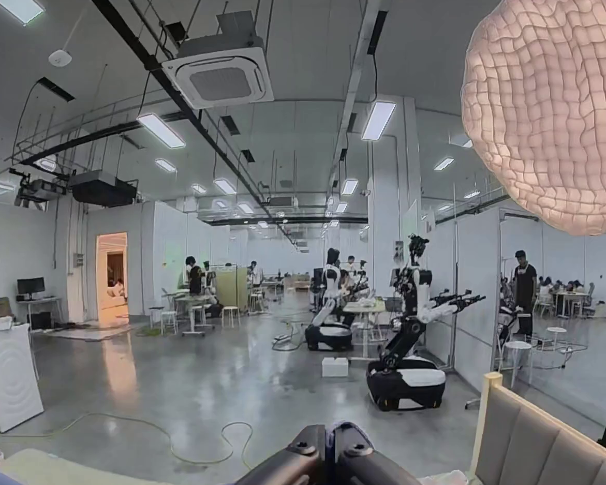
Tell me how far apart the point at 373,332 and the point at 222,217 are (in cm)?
487.8

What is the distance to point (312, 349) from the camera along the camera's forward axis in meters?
4.204

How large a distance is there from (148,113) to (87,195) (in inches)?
143.92

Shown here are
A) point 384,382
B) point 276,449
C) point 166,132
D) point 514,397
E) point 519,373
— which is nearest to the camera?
point 514,397

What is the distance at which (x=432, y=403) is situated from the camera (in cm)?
208.9

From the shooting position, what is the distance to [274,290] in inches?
270.72

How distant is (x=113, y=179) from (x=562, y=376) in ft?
28.765

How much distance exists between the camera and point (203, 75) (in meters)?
2.711

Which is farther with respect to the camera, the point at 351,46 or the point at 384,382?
the point at 351,46

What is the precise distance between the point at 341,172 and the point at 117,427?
6.831m

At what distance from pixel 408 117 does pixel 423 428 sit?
6.009 m

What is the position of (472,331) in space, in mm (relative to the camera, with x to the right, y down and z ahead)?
(1683, 830, 2486)

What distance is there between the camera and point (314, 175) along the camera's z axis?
7949 mm

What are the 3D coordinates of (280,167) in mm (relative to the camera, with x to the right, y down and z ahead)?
(-625, -2072, 8002)

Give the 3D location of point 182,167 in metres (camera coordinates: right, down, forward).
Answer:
(-3.039, -1.966, 7.043)

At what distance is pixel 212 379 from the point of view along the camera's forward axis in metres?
3.036

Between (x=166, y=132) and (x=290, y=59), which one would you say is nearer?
(x=166, y=132)

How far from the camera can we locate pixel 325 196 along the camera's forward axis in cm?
788.3

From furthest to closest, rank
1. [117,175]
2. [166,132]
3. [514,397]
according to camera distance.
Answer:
[117,175] > [166,132] > [514,397]

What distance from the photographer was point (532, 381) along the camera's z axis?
94.14 inches

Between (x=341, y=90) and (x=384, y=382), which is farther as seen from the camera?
(x=341, y=90)

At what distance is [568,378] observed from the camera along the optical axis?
7.478 ft

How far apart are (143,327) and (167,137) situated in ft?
13.279
